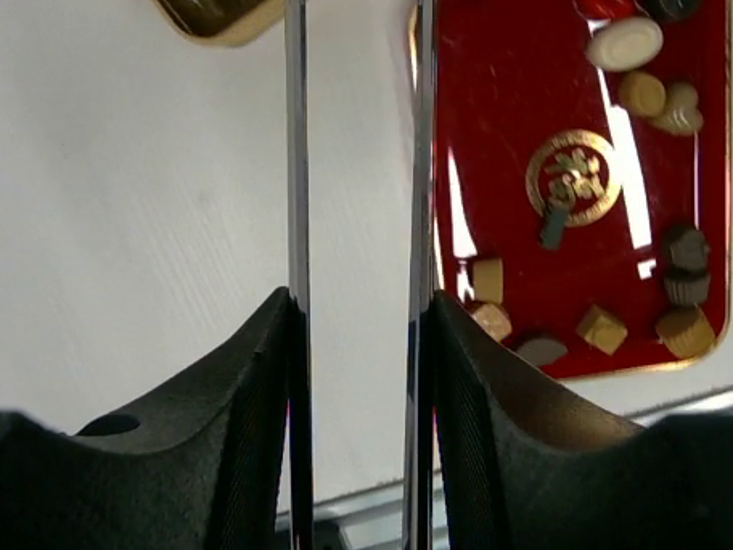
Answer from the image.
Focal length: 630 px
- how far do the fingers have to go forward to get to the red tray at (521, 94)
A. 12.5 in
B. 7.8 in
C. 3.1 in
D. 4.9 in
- B
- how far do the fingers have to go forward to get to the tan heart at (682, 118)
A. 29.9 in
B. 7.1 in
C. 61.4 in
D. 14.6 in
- B
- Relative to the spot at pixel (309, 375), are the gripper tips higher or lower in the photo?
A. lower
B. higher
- B
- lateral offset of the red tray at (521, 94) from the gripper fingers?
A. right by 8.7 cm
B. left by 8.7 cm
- A
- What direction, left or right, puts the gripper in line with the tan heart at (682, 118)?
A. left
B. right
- B
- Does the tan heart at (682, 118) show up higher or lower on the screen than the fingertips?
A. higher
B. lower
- A
